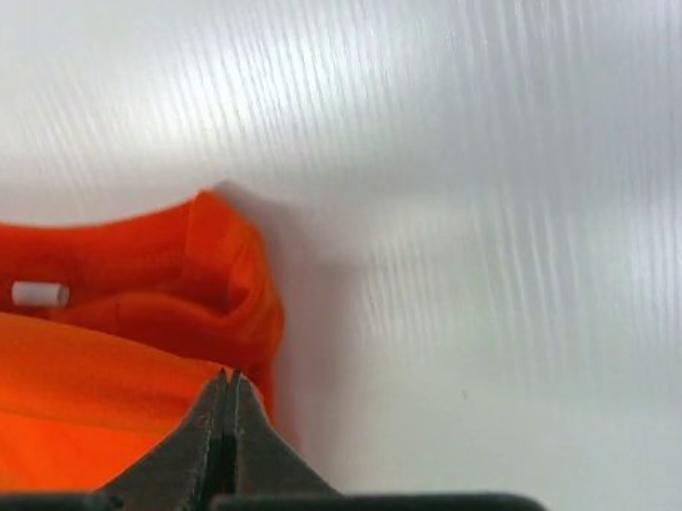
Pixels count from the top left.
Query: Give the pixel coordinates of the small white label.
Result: 40,292
